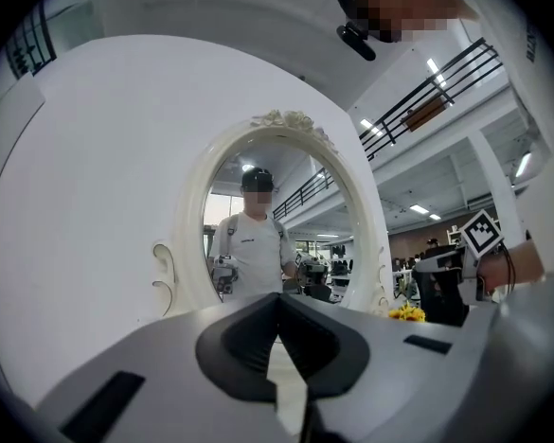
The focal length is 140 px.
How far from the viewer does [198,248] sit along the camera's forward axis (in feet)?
0.745

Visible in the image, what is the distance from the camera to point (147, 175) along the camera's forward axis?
0.226 meters

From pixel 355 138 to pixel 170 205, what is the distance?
895 mm

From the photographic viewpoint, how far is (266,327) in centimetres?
8.5

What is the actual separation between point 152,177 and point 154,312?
0.838 feet

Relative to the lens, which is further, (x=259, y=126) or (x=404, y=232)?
(x=404, y=232)

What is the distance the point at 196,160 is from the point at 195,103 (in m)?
0.228

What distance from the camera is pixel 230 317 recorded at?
67 millimetres

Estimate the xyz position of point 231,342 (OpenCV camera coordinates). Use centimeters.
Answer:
(-2.2, 5.8, 5.5)

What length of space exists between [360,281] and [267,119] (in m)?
0.539

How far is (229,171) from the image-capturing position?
0.318 metres

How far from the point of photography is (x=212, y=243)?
0.837ft

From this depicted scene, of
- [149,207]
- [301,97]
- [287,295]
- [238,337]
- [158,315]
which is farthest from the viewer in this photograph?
[301,97]

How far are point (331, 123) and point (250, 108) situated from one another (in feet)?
1.387

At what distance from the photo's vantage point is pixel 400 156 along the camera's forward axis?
6.021 feet

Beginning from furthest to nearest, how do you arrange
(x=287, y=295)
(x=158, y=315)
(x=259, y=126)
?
(x=259, y=126) > (x=158, y=315) > (x=287, y=295)

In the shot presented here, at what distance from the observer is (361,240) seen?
42.0 cm

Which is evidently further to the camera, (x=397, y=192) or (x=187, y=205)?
(x=397, y=192)

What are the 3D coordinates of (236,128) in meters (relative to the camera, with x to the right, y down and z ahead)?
(-0.103, -0.238, 0.321)

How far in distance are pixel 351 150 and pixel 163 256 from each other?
0.771 m

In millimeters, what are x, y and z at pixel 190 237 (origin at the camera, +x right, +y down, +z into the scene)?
(-149, 26, 224)

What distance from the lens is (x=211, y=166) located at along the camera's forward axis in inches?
10.74

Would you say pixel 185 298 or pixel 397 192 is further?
pixel 397 192
